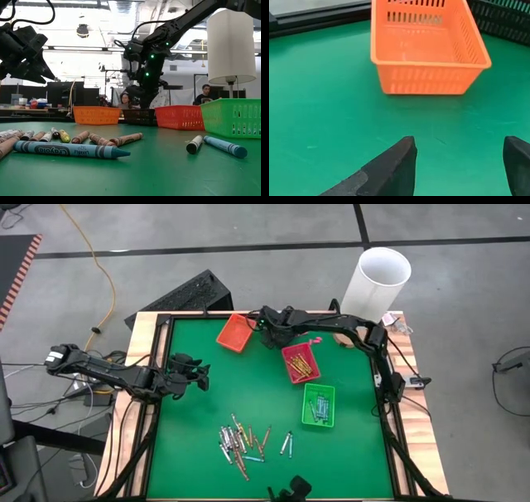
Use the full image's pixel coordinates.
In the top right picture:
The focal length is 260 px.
Prompt: Is the orange tray at (427, 38) less than 40 cm from the gripper's fingertips?
Response: yes

